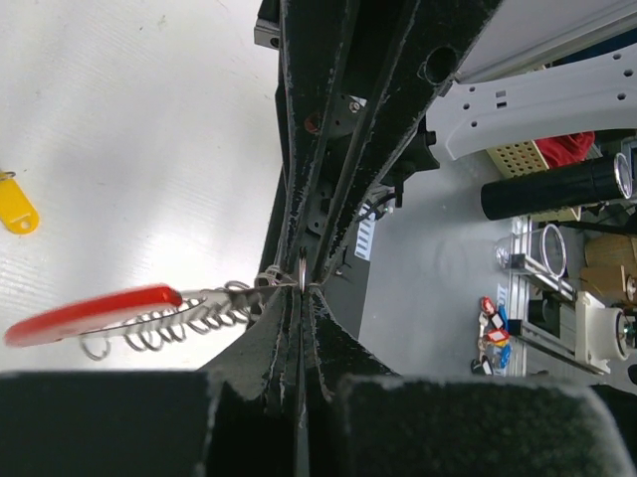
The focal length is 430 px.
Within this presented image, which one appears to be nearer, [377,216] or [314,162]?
[314,162]

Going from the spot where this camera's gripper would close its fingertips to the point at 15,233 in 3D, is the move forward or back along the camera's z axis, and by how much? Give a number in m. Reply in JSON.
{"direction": "forward", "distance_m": 0.158}

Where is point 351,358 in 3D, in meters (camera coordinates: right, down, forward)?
(0.006, 0.023, 0.084)

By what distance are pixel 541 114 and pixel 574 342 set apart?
730mm

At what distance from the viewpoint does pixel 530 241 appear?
823 mm

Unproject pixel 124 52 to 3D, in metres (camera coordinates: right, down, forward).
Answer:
(-0.174, -0.167, 0.381)

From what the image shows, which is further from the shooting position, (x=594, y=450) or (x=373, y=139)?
(x=373, y=139)

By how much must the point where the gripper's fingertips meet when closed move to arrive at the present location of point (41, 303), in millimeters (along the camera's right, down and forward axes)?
(-201, 29, 165)

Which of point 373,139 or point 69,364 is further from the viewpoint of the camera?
point 69,364

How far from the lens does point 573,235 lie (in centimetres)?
330.8

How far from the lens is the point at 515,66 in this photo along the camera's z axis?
0.718 meters

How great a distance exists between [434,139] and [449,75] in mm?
327

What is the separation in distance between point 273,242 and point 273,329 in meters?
0.363

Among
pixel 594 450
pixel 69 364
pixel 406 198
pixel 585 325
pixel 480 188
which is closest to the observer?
pixel 594 450

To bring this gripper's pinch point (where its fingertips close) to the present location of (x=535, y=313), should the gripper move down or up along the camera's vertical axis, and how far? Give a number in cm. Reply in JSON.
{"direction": "down", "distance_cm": 12.7}

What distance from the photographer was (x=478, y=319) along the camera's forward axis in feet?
2.357

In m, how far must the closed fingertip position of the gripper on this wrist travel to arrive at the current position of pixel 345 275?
0.379

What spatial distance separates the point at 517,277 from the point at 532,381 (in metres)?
0.869

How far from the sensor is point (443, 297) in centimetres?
65.9

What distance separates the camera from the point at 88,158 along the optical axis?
0.349m

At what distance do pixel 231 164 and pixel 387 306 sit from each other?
0.278 metres

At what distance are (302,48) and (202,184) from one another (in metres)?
0.317

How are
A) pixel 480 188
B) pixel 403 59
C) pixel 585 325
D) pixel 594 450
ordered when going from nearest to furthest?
1. pixel 594 450
2. pixel 403 59
3. pixel 480 188
4. pixel 585 325

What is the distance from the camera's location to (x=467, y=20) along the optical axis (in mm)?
108

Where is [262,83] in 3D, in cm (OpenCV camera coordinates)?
(-6.3, -17.2, 47.9)

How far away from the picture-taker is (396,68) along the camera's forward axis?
11.6 cm

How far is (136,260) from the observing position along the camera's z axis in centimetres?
36.4
